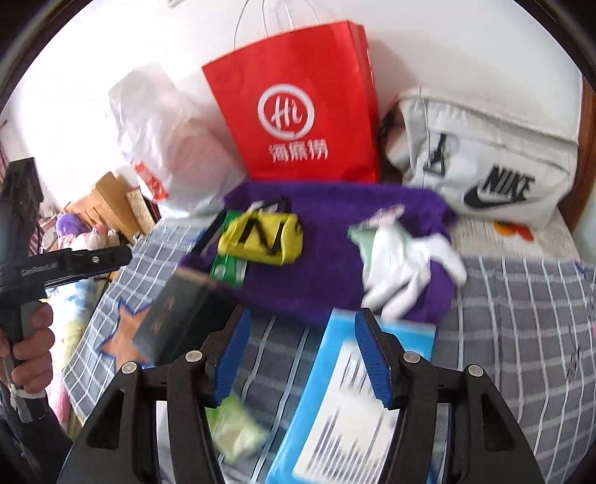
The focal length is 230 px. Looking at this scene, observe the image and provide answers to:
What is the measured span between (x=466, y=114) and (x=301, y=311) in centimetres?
31.3

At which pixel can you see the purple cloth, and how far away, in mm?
[335,242], 305 mm

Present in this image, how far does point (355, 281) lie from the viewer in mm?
261

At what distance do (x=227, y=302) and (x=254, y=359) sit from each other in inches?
2.96

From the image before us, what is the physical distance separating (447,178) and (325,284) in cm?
22.0

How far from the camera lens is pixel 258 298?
239 millimetres

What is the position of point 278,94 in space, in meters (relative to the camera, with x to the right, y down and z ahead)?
(-0.033, -0.217, 0.257)

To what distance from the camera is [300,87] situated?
24.2 cm

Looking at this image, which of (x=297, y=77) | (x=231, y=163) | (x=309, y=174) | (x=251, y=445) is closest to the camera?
(x=251, y=445)

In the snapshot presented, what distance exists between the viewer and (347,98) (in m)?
0.239

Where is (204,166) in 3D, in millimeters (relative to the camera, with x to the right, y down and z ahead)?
(-175, -154, 362)

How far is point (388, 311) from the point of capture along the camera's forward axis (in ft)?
0.634

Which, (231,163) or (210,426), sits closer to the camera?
(210,426)

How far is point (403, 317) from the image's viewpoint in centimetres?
18.2

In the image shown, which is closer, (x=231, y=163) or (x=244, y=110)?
(x=244, y=110)

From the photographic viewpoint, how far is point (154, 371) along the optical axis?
6.5cm

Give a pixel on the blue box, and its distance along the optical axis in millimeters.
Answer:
[345, 402], 135 millimeters

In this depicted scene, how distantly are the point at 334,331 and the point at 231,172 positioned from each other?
354 mm

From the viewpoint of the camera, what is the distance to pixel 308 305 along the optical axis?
21.7 centimetres
